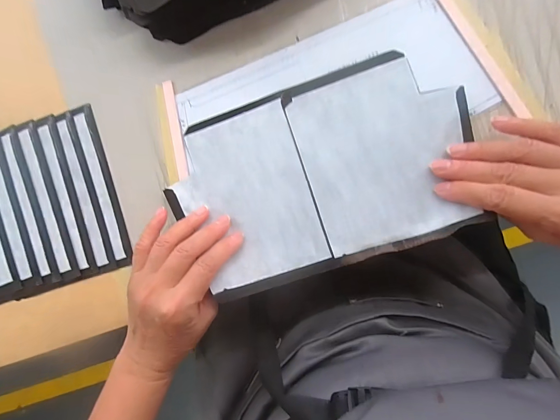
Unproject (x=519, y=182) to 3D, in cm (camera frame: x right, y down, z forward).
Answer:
(17.7, -2.1, 24.6)

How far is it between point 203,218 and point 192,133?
0.087 metres

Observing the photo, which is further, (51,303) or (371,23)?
(51,303)

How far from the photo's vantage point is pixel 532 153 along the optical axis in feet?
0.809

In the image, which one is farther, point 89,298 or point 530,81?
point 89,298

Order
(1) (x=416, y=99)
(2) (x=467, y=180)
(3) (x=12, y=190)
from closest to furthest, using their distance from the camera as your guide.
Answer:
(2) (x=467, y=180) → (1) (x=416, y=99) → (3) (x=12, y=190)

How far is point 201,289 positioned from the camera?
0.854ft

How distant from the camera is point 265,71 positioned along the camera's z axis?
0.307 metres

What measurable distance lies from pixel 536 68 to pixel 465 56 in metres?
0.058

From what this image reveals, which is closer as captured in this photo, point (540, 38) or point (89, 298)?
point (540, 38)

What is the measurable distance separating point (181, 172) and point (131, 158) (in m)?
0.054

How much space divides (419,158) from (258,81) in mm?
164

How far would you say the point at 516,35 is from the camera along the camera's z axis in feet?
0.934

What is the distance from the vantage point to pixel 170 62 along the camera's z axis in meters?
0.314

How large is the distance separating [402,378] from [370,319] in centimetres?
6.5

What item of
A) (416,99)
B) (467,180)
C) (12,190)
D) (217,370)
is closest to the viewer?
(467,180)

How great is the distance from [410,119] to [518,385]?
213mm

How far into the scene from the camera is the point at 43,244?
0.318m

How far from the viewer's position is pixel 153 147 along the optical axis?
31.3cm

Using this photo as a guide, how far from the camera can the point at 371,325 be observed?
321 mm

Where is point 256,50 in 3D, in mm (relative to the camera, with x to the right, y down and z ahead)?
(-23, -155, 309)

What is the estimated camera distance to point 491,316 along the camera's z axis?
35.7cm

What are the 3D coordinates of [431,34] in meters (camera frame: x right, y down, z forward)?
(0.134, -0.156, 0.291)
